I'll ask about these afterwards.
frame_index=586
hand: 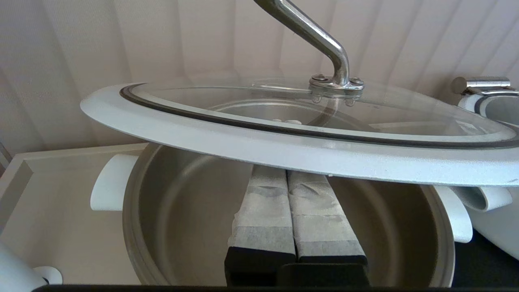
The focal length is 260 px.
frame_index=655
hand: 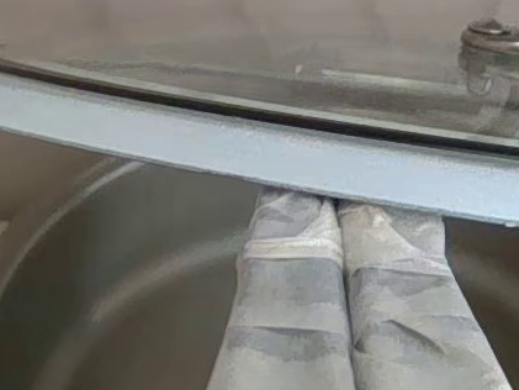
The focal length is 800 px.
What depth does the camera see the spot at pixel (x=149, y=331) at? The spot at pixel (x=149, y=331) sits about 39.2 centimetres away.
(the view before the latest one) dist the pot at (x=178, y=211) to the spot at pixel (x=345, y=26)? My estimate is 36.6 centimetres.
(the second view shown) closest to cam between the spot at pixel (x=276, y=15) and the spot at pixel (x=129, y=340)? Should be the spot at pixel (x=129, y=340).
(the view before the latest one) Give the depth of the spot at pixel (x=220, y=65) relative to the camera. Maybe 41.8 centimetres.
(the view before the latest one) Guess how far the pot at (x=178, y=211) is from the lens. It's roughly 33.3 centimetres from the lens.
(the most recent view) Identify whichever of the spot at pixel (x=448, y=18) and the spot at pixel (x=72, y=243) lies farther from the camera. The spot at pixel (x=448, y=18).
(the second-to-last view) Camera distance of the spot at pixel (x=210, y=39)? The camera is 39.1 centimetres from the spot at pixel (x=210, y=39).
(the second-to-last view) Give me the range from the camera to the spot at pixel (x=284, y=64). About 44.2 centimetres.
